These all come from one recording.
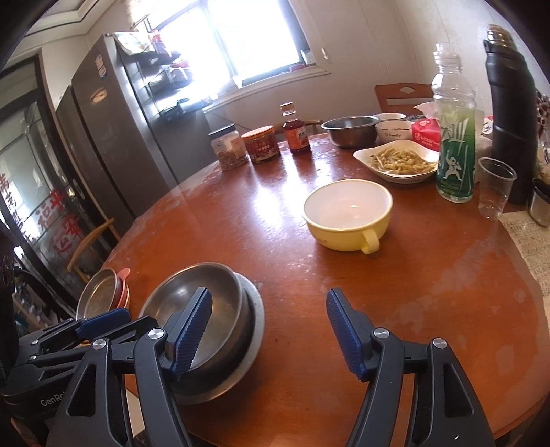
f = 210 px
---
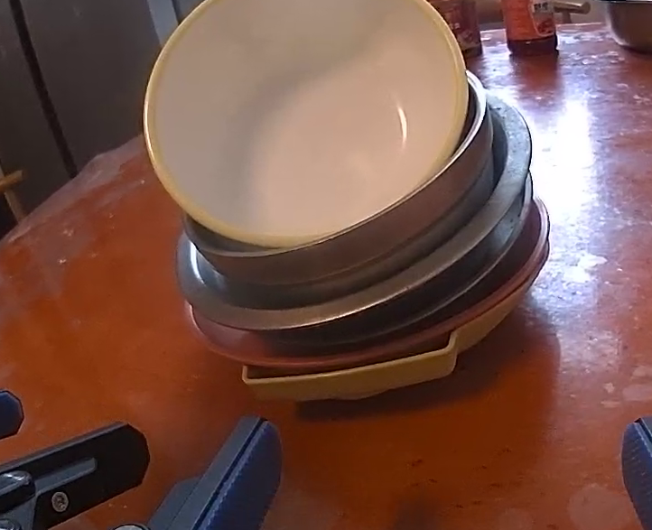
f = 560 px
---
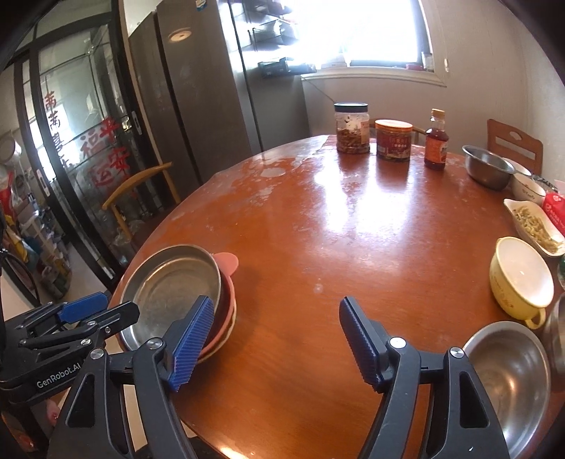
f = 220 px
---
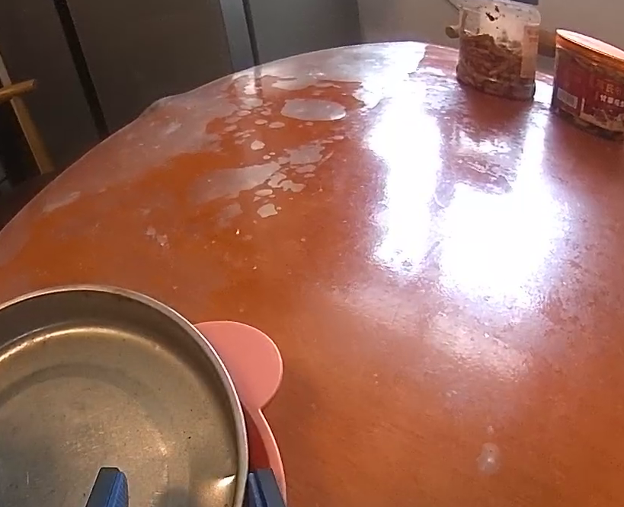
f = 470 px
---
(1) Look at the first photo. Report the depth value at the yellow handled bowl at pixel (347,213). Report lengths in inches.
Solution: 11.1
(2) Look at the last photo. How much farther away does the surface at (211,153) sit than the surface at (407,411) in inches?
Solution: 7.3
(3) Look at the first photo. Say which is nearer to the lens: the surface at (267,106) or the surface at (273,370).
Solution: surface at (273,370)
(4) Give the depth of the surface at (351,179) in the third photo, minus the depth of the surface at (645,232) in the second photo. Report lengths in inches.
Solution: 7.2
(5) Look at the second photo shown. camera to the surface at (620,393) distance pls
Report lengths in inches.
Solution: 6.5
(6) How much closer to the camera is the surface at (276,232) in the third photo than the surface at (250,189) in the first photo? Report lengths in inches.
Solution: 6.2
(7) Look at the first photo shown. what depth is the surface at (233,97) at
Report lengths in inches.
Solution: 49.0
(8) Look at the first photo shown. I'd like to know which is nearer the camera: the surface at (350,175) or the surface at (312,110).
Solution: surface at (350,175)
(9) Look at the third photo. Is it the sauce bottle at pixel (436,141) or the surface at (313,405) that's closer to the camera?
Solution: surface at (313,405)
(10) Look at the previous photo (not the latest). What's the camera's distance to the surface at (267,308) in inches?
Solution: 8.9
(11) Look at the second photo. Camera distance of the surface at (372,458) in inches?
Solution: 7.1
